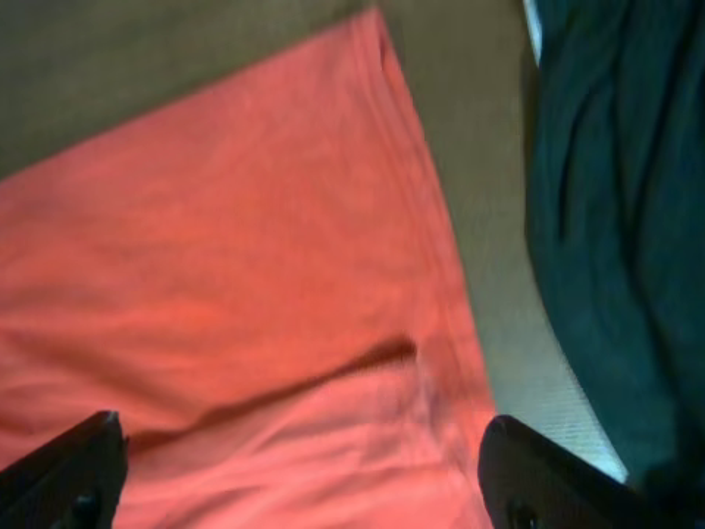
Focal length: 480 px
camera to the surface at [121, 450] distance pls
Options: 1.9 inches | 3.5 inches | 6.5 inches
3.5 inches
Could you estimate how far the surface at [99, 62] is from the camera?
Options: 23.7 inches | 11.3 inches
11.3 inches
Let me know the depth of the surface at [442, 274].
Options: 6.0 inches | 3.3 inches | 10.8 inches | 19.7 inches
10.8 inches
What's the camera depth reading for the surface at [96, 159]?
Options: 11.4 inches | 16.1 inches
11.4 inches
How far does the surface at [240, 350] lie from the point of view of this shot?
Options: 16.8 inches | 24.8 inches | 7.7 inches | 11.4 inches
11.4 inches
Distance, the surface at [442, 274] to the surface at [589, 398]?
Options: 4.0 inches | 2.0 inches
4.0 inches
Along the viewing direction, how far away is the surface at [560, 290]?
Options: 4.9 inches | 10.4 inches | 22.2 inches
10.4 inches
What depth would a depth sensor at the camera report for the surface at [589, 398]?
Options: 10.6 inches | 16.1 inches
10.6 inches
